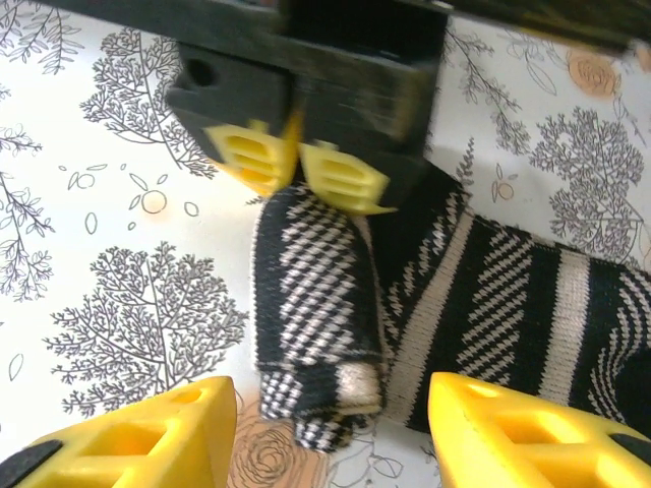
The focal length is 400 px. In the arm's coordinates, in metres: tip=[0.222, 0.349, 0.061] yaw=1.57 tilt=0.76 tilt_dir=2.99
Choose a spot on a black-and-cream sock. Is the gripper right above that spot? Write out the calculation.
Black-and-cream sock: at (478, 305)
Spot straight below the gripper: (329, 393)
Offset right in the image ≈ 0.059 m
Offset up in the image ≈ 0.027 m
Image right, in the arm's axes = (cos(yaw), sin(yaw)) = (cos(1.57), sin(1.57)) = (0.001, 1.000)
Image up, in the arm's axes = (-sin(yaw), cos(yaw)) = (-1.000, 0.001)
Move = offset right × image right + offset up × image up = 0.059 × (0.001, 1.000) + 0.027 × (-1.000, 0.001) = (-0.027, 0.059) m
Goal = tip + move = (0.222, 0.349) + (-0.027, 0.059) = (0.195, 0.408) m
Length of the move = √((-0.027)² + 0.059²) = 0.065 m
Lined up (within 0.02 m)? 0.065 ≥ 0.02, so no
